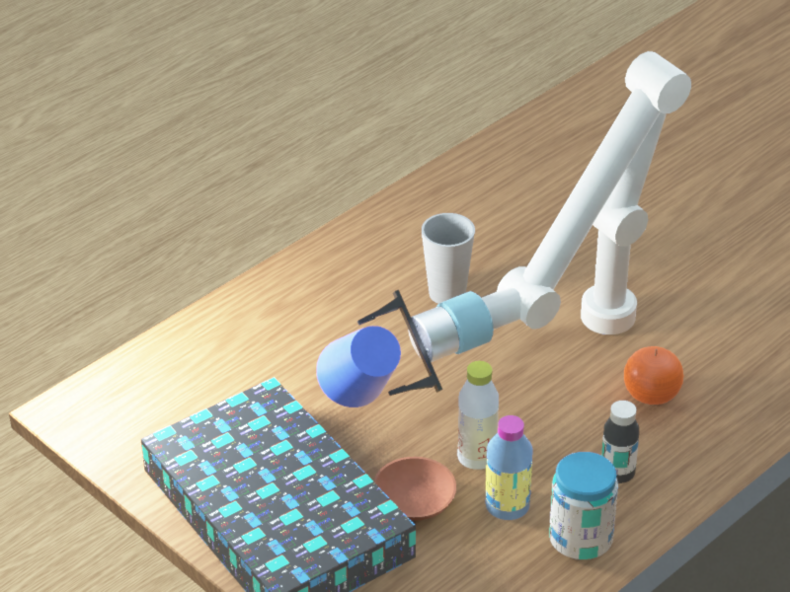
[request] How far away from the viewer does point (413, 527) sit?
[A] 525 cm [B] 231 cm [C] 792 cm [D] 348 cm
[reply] [B]
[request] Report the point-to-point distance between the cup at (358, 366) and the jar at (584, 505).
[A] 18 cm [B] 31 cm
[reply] [B]
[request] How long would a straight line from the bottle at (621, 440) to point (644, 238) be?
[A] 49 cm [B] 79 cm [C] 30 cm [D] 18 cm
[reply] [A]
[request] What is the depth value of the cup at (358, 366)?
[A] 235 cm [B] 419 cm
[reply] [A]
